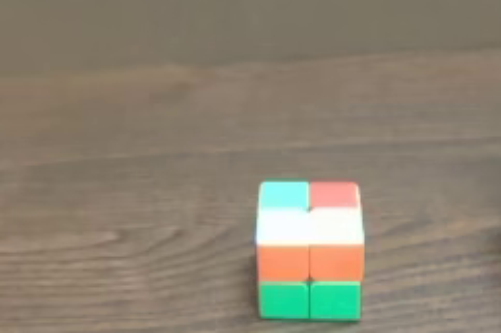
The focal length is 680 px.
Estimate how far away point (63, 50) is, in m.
0.603
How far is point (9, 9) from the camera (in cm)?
58.4
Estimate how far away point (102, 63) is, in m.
0.609
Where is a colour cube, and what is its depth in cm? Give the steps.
Location: (309, 214)
Edge pixels: (310, 183), (310, 319)
Span in pixels = 319 − 183 = 136 px
Physical span ≈ 6.7 cm
Depth = focal length × physical span ÷ span in pixels = 680 × 6.7 ÷ 136 = 33.5 cm
